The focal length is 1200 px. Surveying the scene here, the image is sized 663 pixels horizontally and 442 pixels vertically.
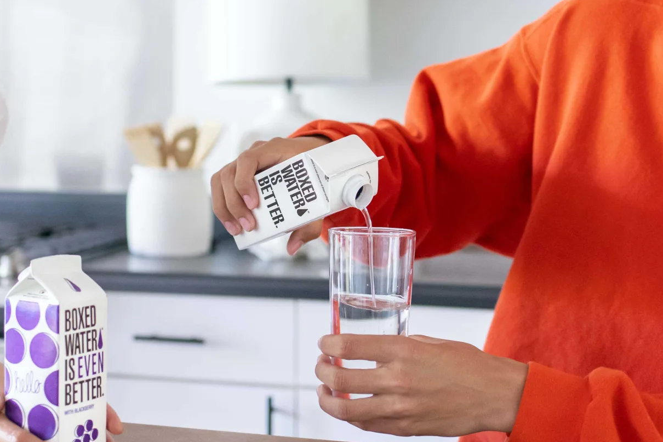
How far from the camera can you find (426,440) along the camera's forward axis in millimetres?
2144

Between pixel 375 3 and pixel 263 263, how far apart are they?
2.35 feet

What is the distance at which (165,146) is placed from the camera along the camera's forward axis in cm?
257

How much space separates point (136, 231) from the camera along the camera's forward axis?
2.49 m

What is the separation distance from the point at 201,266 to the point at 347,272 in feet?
4.42

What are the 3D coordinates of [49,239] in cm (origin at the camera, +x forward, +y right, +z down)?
(262, -62, 4)

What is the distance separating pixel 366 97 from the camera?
275 cm

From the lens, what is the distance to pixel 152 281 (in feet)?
7.26

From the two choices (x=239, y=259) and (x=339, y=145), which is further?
(x=239, y=259)

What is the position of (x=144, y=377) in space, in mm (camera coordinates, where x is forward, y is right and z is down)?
(2236, -347, 290)

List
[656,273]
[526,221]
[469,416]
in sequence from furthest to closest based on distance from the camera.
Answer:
[526,221] > [656,273] > [469,416]

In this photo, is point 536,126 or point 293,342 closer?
point 536,126

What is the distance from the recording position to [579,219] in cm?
136

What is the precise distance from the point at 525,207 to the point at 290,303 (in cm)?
70

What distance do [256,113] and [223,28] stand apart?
40 cm

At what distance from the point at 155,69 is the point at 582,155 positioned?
1.69 metres

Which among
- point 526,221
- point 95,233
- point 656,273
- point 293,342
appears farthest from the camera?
point 95,233

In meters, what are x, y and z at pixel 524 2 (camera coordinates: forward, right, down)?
(2.66, 0.42, -0.48)

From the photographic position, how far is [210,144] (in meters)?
2.59

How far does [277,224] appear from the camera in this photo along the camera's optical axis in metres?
1.17

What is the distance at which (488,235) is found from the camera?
5.23ft

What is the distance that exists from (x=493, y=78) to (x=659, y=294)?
36 centimetres

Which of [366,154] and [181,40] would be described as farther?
[181,40]
